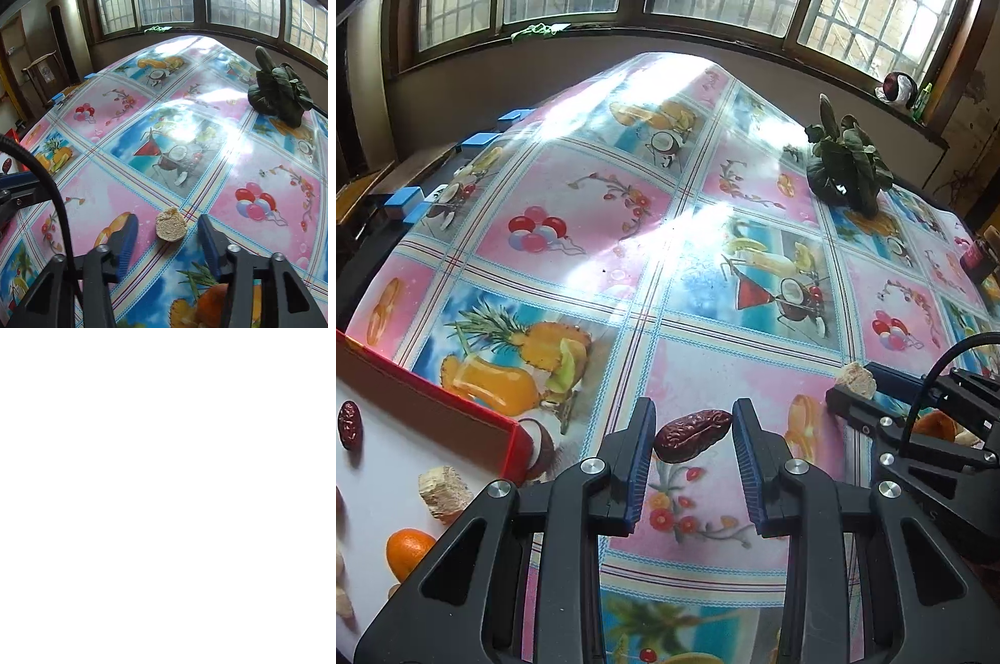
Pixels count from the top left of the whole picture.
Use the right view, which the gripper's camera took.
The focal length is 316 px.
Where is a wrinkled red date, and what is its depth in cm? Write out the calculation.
Location: (691, 434)
Edge pixels: (684, 415), (701, 453)
Size in the image = sqrt((701 - 684)**2 + (453 - 415)**2) = 42 px
Physical size ~ 1.6 cm
Depth = focal length * physical size / size in the image = 316 * 1.6 / 42 = 12.0 cm
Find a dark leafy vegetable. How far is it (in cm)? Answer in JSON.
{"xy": [846, 163], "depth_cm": 31.1}
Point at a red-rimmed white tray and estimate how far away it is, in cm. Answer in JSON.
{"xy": [439, 393], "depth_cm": 11.8}
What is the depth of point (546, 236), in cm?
20.7
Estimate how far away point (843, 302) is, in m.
0.237
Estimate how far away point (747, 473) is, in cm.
8.6
